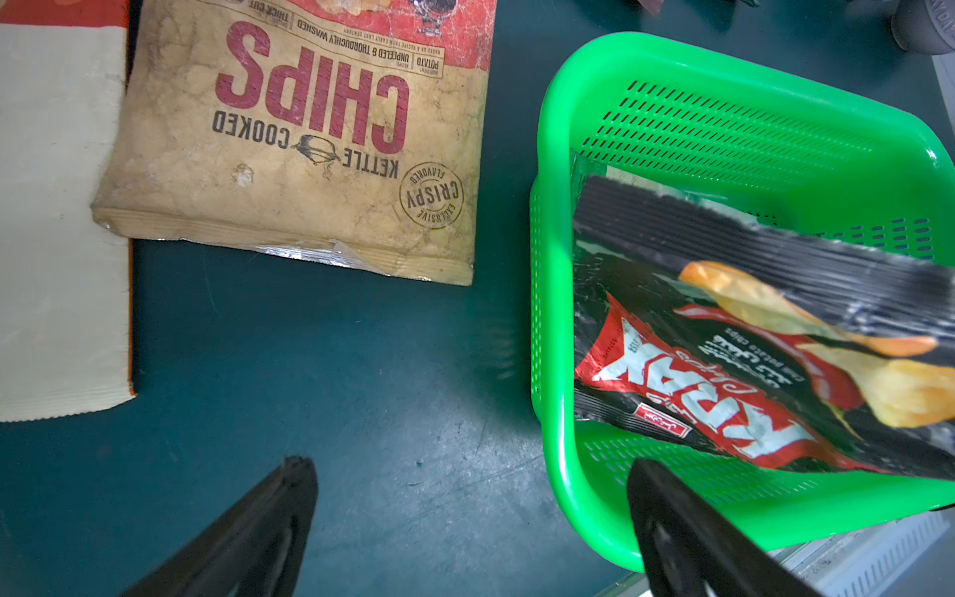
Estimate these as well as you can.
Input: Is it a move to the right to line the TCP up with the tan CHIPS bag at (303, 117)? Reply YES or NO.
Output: NO
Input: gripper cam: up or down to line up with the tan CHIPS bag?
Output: up
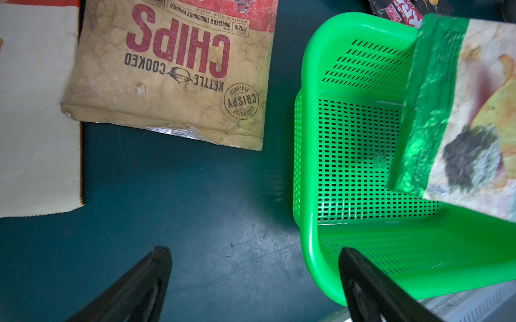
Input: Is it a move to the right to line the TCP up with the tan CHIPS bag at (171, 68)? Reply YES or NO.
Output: NO
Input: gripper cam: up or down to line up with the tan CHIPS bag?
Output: up
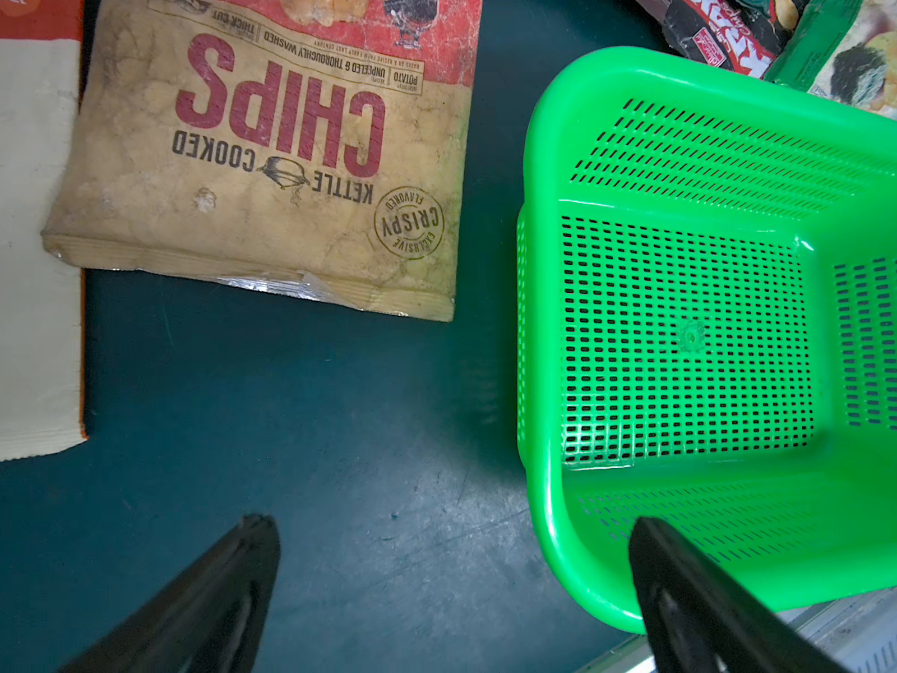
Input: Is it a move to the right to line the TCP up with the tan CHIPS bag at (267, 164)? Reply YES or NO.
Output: NO
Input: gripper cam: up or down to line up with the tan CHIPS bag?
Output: up
